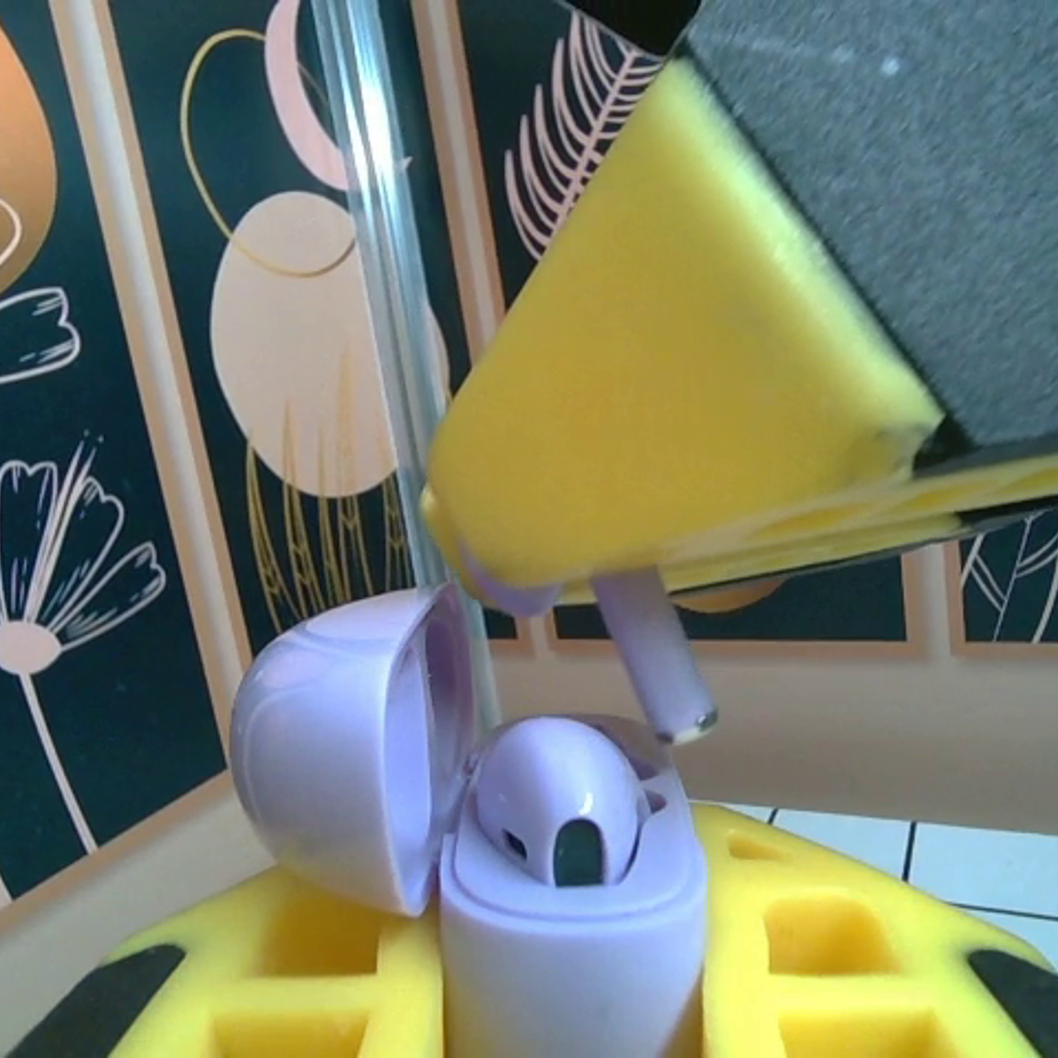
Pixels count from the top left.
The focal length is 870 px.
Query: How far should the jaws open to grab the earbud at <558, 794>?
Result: Approx. 1.3 cm.
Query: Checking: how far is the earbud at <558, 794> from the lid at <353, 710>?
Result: Approx. 1.6 cm.
